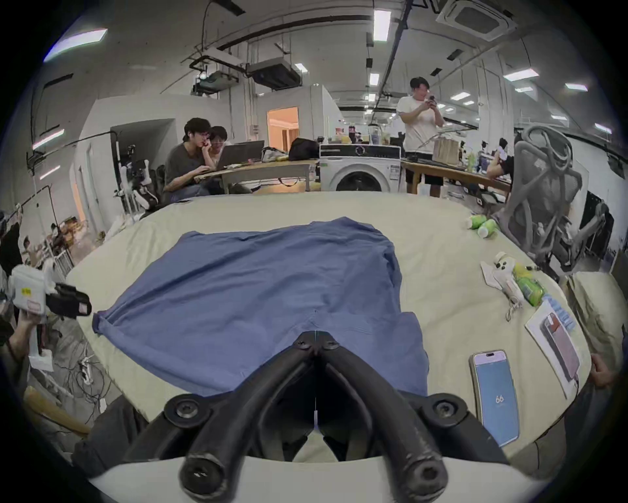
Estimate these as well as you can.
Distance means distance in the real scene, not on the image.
Query: Straight-line distance, the spot at (177, 171) to the spot at (214, 337)? Tell me briefly.
Result: It's about 64.0 inches.
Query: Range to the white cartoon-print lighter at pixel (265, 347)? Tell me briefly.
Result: I can't spot any white cartoon-print lighter.
Query: distance from camera to the shirt at pixel (255, 296)? Tell me briefly.
Result: 12.2 inches or so.
